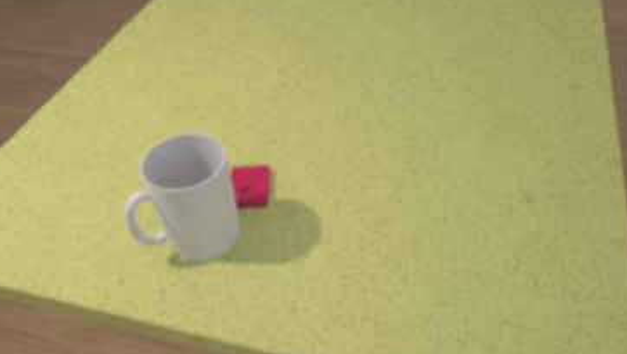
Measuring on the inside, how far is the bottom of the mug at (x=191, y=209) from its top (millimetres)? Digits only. 100
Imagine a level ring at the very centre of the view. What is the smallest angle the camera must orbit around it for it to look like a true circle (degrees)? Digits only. 47
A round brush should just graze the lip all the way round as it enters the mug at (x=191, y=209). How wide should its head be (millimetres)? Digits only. 78
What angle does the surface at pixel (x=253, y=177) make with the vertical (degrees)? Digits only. 89
